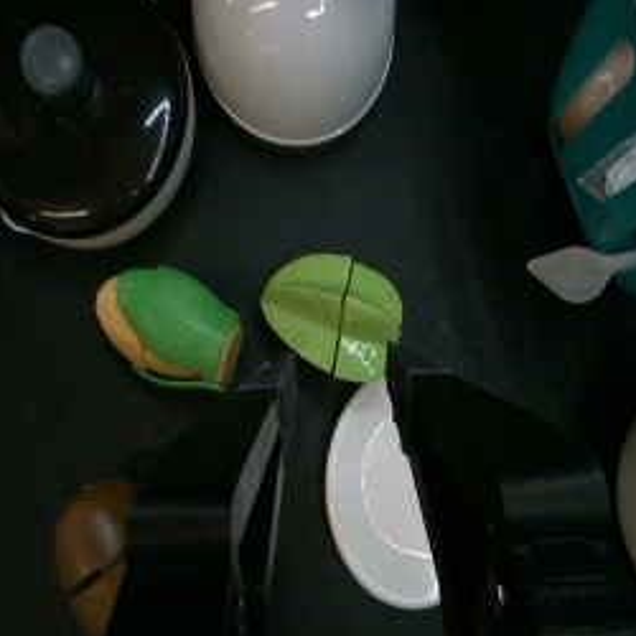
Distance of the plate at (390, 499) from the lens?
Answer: 8.9 in.
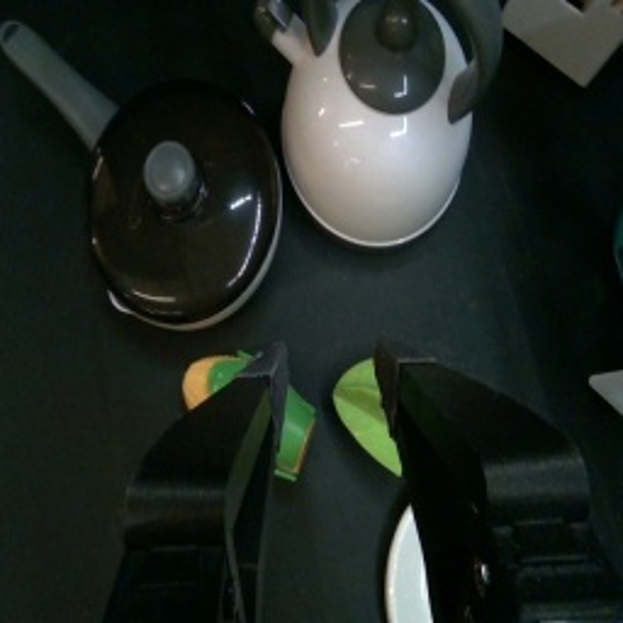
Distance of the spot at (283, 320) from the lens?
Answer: 9.9 in.
